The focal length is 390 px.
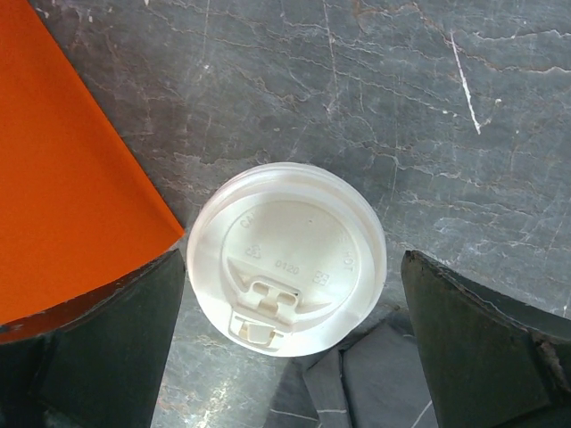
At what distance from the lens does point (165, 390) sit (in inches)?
13.31

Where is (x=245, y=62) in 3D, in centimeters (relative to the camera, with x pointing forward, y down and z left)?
(26.2, -10.2, 2.7)

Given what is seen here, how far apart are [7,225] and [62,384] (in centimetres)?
12.3

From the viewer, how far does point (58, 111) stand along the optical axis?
23.7cm

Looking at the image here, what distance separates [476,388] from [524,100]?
0.229m

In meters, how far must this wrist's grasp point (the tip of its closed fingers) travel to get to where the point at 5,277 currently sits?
0.114

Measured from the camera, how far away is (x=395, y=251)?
0.932 ft

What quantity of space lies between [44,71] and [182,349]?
228mm

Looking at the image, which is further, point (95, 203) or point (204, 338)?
point (204, 338)

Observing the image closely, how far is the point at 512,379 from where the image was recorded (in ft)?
0.240

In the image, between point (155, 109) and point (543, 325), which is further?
point (155, 109)

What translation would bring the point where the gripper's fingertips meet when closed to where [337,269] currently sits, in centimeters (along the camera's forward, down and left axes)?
(1.3, 0.6, -2.0)

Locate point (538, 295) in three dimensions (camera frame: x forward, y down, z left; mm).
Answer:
(281, 61, -190)

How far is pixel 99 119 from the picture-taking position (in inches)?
10.77

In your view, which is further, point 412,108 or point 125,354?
point 412,108

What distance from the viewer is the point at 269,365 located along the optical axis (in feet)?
1.051

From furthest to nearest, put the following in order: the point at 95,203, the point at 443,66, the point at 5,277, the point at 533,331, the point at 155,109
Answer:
the point at 155,109, the point at 443,66, the point at 95,203, the point at 5,277, the point at 533,331

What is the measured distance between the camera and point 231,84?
0.267m

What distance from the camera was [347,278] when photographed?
163 millimetres

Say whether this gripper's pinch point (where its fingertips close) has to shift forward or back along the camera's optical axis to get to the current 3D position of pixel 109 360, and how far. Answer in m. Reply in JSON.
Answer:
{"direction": "back", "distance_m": 0.059}

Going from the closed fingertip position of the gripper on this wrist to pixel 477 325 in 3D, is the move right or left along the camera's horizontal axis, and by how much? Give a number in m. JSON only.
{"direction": "right", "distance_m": 0.041}

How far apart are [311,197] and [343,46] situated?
0.147 m

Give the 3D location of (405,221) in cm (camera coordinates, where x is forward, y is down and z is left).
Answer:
(27.8, 0.6, -8.7)

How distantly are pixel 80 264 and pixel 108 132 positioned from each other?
120mm

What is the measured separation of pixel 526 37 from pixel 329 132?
13.8cm

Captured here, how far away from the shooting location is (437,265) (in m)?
0.124

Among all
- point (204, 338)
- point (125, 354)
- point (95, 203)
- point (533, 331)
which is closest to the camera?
point (533, 331)
